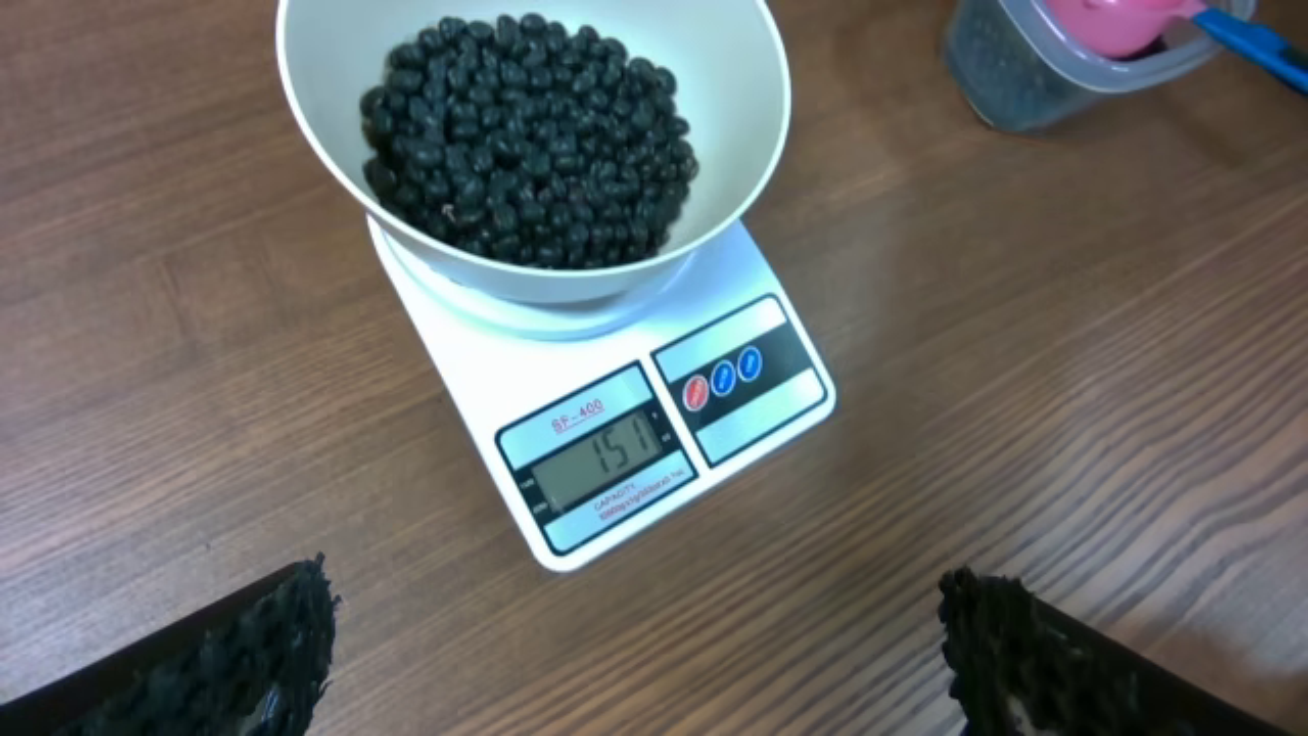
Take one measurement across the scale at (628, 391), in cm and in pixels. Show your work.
Real size ≈ 15.0 cm
Edges: (455, 404), (755, 245)
Size in the image = √((755 − 455)² + (404 − 245)²) = 340 px
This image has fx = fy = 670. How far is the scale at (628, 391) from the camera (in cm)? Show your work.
Distance from the camera = focal length × real size / size in the image = 670 × 15.0 / 340 = 29.6 cm
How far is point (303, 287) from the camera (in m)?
0.279
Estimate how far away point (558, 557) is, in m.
0.256
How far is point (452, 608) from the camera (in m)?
0.257
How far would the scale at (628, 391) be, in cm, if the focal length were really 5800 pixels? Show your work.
Distance from the camera = focal length × real size / size in the image = 5800 × 15.0 / 340 = 255.9 cm
